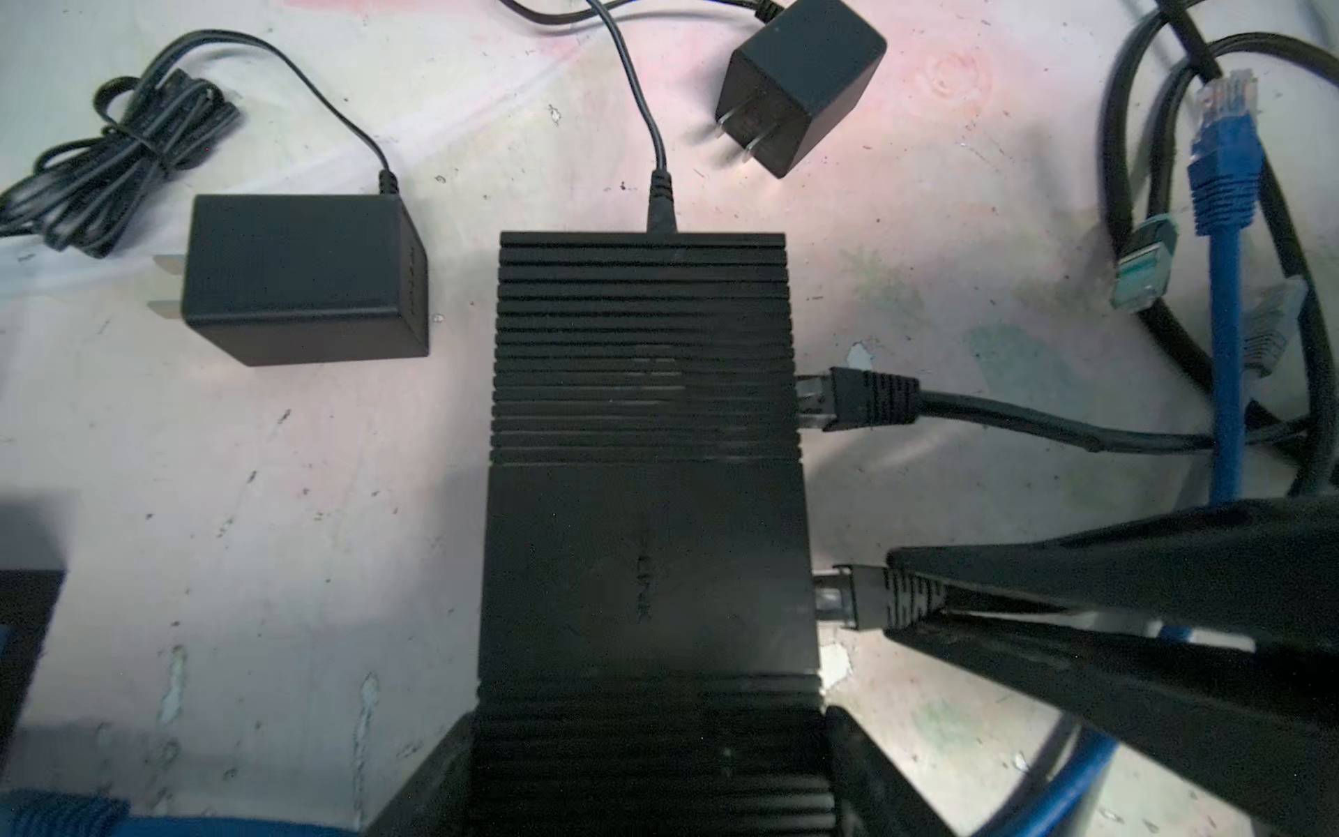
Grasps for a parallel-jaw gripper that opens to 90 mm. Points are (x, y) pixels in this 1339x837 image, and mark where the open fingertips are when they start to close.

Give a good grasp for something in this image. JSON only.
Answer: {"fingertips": [[1107, 356], [1133, 204]]}

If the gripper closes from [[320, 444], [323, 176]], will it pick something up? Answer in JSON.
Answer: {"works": true}

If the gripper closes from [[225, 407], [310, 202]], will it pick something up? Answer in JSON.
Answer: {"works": true}

